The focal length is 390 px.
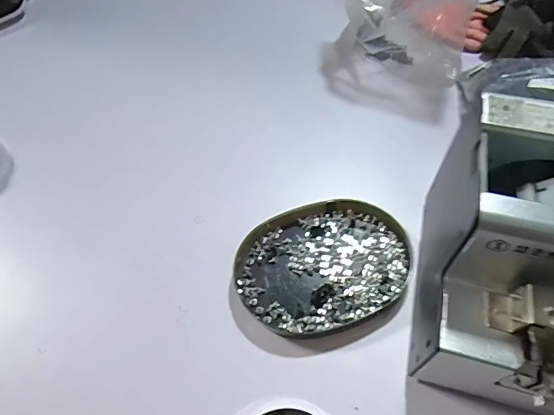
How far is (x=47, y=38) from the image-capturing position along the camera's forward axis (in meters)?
0.738

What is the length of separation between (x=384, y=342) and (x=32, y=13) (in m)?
0.761

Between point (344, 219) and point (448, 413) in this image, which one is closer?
point (448, 413)

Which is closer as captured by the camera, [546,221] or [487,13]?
[546,221]

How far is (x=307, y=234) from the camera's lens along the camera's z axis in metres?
0.386

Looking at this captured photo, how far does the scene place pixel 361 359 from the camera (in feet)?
1.050

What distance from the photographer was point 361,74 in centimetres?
52.1

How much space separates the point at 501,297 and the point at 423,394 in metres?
0.102

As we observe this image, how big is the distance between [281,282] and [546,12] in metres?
0.520

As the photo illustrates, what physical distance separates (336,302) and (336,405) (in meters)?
0.081

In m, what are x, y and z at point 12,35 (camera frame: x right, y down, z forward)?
(-0.440, -0.287, 0.657)

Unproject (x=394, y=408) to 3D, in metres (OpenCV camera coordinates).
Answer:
(0.090, 0.153, 0.301)

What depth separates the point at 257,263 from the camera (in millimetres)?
371

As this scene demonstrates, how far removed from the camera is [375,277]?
1.176 ft

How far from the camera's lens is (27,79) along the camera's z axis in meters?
0.770

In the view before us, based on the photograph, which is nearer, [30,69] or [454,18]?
[454,18]

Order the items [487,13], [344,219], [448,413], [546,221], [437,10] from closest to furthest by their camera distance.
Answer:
[546,221]
[448,413]
[344,219]
[437,10]
[487,13]

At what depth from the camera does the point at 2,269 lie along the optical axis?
0.515 m

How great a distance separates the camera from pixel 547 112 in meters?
0.272

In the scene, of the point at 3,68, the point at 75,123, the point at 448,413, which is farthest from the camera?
the point at 75,123

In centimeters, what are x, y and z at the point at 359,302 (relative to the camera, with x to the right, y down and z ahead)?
(7.2, 8.3, 34.6)

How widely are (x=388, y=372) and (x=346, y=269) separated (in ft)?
0.305

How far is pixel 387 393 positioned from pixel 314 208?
17.6cm
